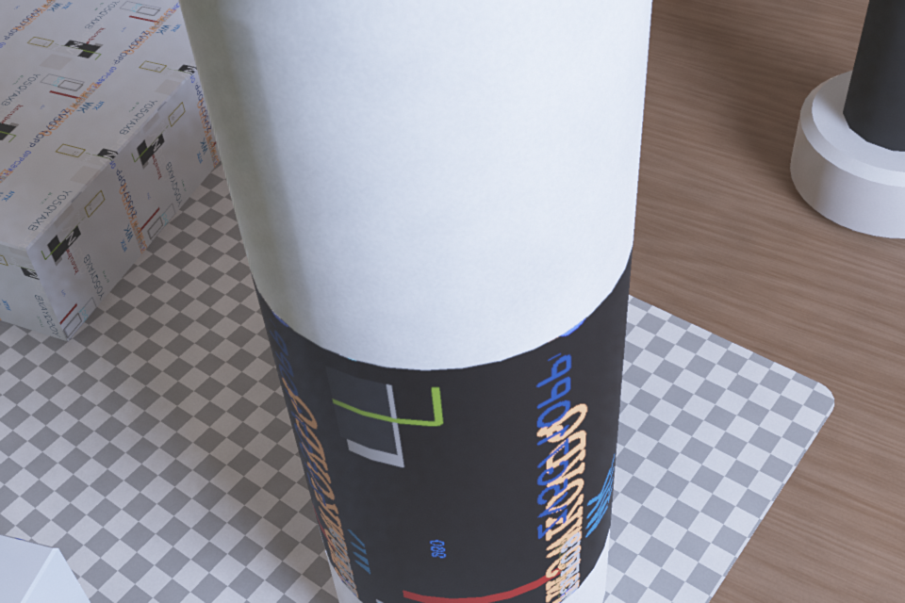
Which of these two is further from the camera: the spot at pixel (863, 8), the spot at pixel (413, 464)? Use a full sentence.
Between the spot at pixel (863, 8) and the spot at pixel (413, 464), the object deeper in the scene is the spot at pixel (863, 8).
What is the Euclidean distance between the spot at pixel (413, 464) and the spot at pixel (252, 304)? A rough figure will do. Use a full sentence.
From the spot at pixel (413, 464) to the spot at pixel (252, 304) it is 22 cm.
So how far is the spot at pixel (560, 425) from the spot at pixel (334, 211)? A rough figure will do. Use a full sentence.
The straight-line distance between the spot at pixel (560, 425) and the spot at pixel (334, 211) is 8 cm.
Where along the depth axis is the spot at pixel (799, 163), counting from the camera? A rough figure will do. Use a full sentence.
The estimated depth of the spot at pixel (799, 163) from the camera is 48 cm.
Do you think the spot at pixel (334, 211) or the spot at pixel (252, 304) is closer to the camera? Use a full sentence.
Between the spot at pixel (334, 211) and the spot at pixel (252, 304), the one that comes first in depth is the spot at pixel (334, 211).
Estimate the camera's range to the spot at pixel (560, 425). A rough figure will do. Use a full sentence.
The image puts the spot at pixel (560, 425) at a depth of 26 cm.
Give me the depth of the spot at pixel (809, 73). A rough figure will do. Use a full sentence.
In this image, the depth of the spot at pixel (809, 73) is roughly 54 cm.
